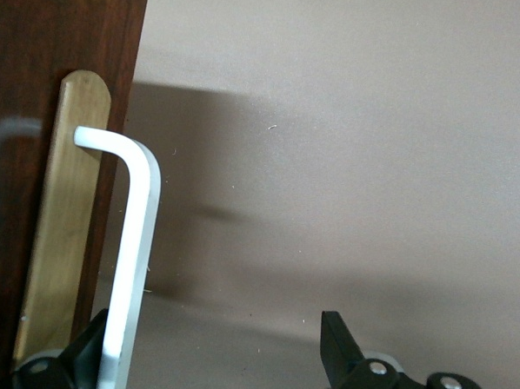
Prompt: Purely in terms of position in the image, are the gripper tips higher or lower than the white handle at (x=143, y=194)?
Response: Lower

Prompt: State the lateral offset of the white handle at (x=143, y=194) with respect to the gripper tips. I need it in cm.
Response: Left by 2.3 centimeters

